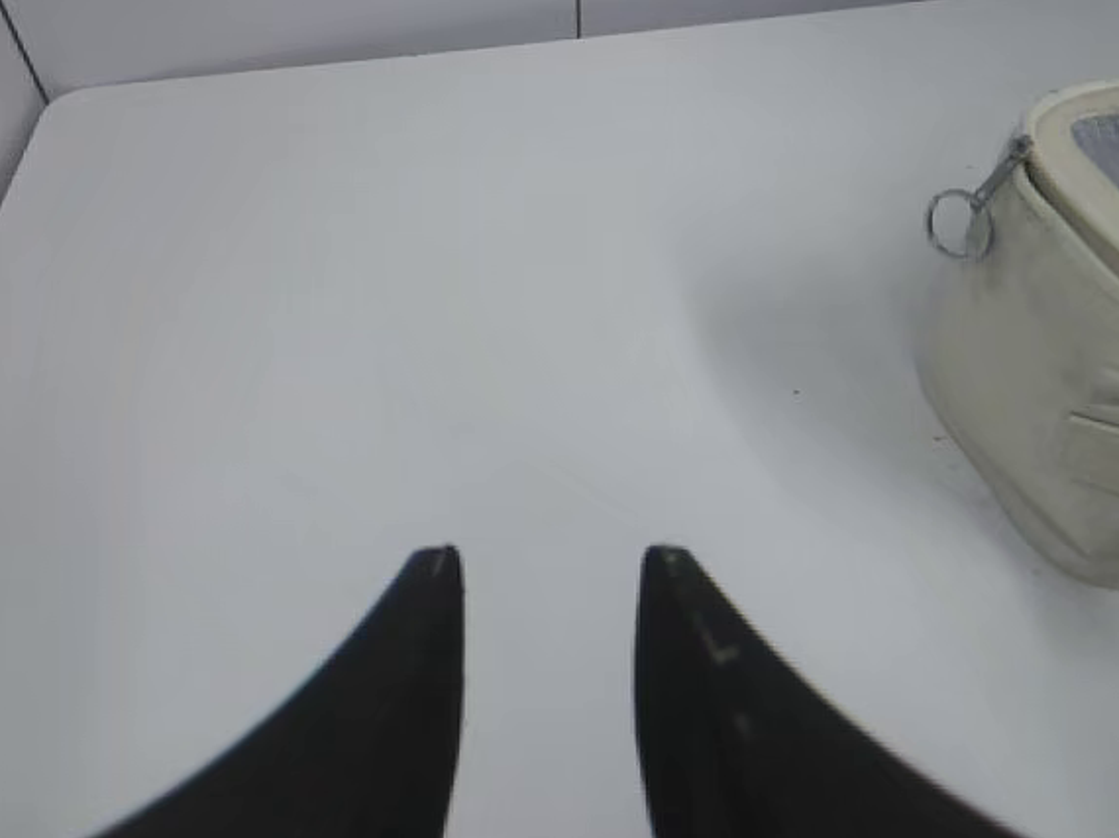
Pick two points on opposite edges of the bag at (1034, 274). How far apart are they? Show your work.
Actual span ≈ 17.5 cm
Edge pixels: (1034, 106), (1034, 548)
Apparent span = 548 - 106 = 442 px
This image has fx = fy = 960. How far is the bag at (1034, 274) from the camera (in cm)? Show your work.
Distance from the camera = focal length × actual span / apparent span = 960 × 17.5 / 442 = 38.0 cm
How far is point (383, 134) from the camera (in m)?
0.626
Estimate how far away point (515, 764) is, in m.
0.348
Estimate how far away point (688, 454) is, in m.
0.437
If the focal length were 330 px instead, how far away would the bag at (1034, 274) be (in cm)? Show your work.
Distance from the camera = focal length × actual span / apparent span = 330 × 17.5 / 442 = 13.1 cm
